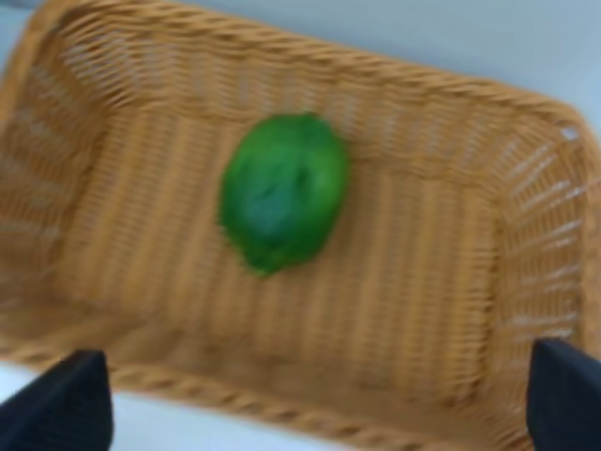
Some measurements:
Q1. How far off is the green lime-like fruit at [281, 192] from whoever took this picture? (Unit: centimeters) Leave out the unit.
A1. 26.1

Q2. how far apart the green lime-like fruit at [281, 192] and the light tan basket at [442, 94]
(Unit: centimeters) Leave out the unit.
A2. 10.6

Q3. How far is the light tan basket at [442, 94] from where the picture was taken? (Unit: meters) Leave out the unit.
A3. 0.298

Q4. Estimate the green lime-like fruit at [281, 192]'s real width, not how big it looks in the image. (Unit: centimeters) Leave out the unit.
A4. 5.7

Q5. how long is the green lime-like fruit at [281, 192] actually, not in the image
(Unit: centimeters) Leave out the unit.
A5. 8.3

